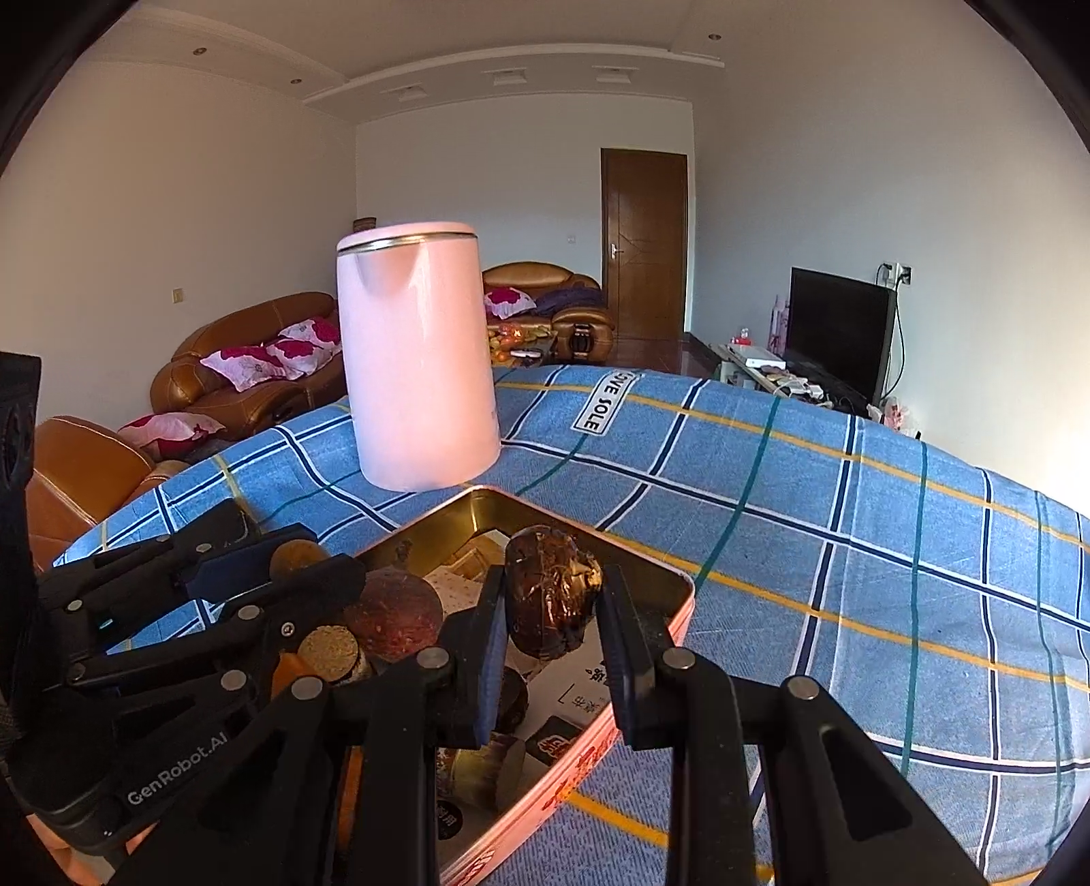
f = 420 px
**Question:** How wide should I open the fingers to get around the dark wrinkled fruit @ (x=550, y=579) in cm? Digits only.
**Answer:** 2.4

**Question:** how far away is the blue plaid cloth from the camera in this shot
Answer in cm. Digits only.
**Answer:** 24.1

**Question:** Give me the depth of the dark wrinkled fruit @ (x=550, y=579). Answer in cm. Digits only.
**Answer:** 10.3

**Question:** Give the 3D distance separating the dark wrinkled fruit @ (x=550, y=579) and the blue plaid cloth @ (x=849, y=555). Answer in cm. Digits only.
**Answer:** 25.9

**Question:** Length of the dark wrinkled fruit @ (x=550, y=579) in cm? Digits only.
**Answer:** 3.6

